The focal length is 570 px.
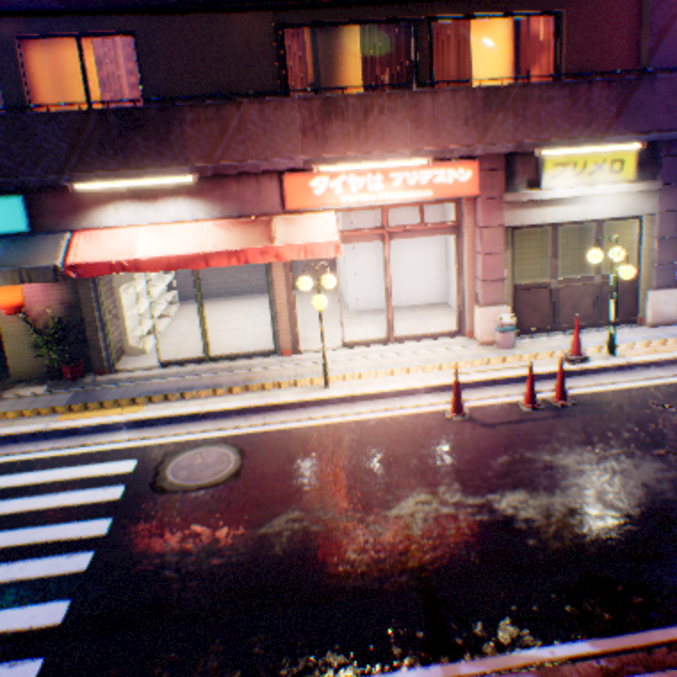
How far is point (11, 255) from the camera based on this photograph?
1092cm

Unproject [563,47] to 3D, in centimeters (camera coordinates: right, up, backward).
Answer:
(467, 605, -1109)

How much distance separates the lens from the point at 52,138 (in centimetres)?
967

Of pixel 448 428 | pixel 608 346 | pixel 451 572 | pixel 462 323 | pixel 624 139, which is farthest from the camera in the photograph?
pixel 462 323

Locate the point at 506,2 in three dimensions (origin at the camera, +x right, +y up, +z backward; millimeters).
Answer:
(3388, 6772, -10709)

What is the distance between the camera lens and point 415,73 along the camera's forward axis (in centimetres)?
1114

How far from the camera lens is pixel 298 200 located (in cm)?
1135

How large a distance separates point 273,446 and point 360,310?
687 centimetres

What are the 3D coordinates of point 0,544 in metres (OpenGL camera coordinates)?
(-4.39, -2.63, -7.92)

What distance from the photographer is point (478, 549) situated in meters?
7.01

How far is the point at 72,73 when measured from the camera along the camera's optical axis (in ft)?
35.8

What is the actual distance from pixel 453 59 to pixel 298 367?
726 centimetres

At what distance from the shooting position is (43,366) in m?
12.8

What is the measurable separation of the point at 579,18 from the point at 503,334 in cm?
671

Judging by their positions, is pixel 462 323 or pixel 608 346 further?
pixel 462 323

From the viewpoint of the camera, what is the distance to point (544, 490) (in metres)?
7.94

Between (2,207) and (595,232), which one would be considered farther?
(595,232)

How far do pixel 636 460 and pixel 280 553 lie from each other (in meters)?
5.25

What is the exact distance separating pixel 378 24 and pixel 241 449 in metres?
8.49

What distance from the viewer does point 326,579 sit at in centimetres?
679

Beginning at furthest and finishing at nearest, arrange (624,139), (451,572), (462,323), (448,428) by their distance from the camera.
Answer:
(462,323) > (624,139) > (448,428) > (451,572)

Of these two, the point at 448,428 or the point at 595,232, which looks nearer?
the point at 448,428

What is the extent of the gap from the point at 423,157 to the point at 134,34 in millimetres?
6001
